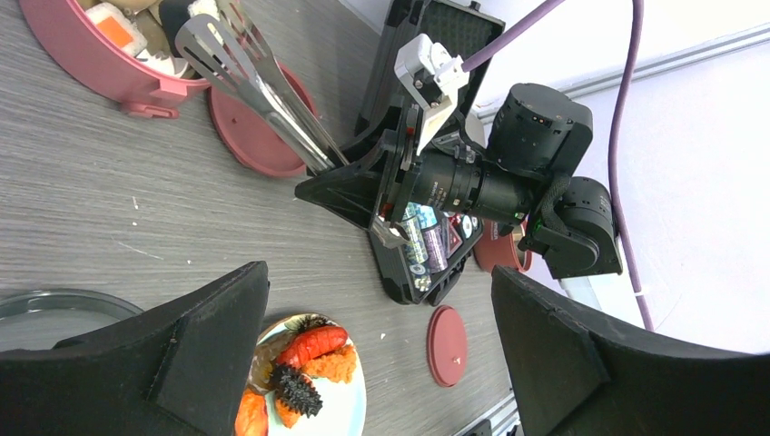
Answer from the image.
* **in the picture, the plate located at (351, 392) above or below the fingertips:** below
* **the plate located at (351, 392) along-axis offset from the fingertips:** 6.3 centimetres
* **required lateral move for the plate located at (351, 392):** left
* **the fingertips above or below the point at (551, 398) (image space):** above
